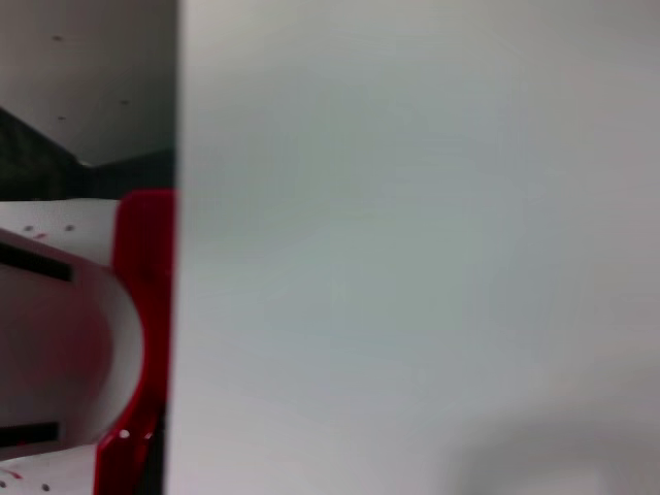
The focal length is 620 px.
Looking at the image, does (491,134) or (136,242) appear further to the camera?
(136,242)

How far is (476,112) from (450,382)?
0.098m

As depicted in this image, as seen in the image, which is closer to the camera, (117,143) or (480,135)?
(480,135)

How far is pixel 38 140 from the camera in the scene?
3.120ft

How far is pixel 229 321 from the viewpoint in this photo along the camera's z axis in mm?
234

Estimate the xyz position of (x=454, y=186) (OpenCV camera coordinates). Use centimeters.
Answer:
(4.3, -2.3, 22.9)

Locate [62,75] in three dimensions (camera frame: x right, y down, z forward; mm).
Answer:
(-338, -215, 778)

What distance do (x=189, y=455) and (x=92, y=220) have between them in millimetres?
627

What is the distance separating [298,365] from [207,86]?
0.117 meters

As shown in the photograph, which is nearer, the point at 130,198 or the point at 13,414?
the point at 13,414

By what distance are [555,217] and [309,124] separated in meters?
0.097

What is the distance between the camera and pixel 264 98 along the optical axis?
24.7cm

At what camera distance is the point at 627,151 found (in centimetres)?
22.1

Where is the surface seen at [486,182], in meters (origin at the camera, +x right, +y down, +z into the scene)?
(0.054, -0.025, 0.227)

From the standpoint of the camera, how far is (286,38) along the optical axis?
0.249 meters

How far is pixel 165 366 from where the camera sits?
72.3cm

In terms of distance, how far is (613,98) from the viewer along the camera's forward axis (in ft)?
0.737

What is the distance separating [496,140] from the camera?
0.229 meters

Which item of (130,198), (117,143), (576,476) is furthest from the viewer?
(117,143)

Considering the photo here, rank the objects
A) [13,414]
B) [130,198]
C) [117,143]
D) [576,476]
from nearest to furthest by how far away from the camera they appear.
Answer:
[576,476] → [13,414] → [130,198] → [117,143]

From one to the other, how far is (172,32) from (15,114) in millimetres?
275

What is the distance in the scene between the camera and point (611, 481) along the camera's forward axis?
204 mm

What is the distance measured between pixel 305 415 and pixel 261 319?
1.51 inches
